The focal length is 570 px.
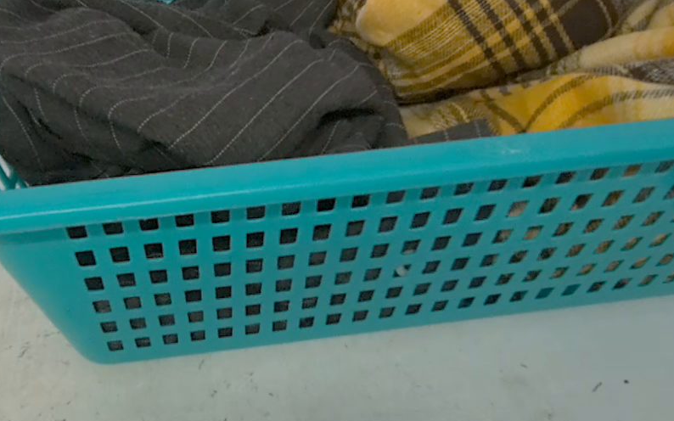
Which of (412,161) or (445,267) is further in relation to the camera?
(445,267)

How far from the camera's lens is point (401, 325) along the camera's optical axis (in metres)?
0.26

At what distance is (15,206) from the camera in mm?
139

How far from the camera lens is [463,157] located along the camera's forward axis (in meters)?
0.17

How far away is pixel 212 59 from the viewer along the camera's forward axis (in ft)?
0.74

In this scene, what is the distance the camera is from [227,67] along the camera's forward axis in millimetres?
218

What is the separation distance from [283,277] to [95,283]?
0.07 m

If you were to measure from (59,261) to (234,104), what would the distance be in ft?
0.25

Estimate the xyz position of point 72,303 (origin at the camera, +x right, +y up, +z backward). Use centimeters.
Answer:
(-9.3, -3.1, -18.6)

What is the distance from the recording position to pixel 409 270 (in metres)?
0.22

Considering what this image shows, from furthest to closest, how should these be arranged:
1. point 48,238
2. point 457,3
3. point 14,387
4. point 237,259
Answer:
point 457,3, point 14,387, point 237,259, point 48,238

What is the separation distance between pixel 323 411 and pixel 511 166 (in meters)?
0.11

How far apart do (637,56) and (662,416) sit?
0.411 ft

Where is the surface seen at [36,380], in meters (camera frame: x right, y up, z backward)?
(-0.124, -0.066, -0.217)

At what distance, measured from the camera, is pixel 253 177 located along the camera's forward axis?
0.515 ft

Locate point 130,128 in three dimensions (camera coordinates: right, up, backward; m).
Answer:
(-0.068, 0.025, -0.177)

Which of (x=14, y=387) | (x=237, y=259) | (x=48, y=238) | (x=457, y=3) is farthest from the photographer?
(x=457, y=3)

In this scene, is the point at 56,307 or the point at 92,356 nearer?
the point at 56,307

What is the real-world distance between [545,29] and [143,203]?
18.7cm

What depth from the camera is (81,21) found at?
22.0cm

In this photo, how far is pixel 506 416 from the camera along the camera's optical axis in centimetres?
23.3

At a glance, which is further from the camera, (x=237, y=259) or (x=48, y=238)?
(x=237, y=259)

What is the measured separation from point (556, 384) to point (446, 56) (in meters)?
0.13
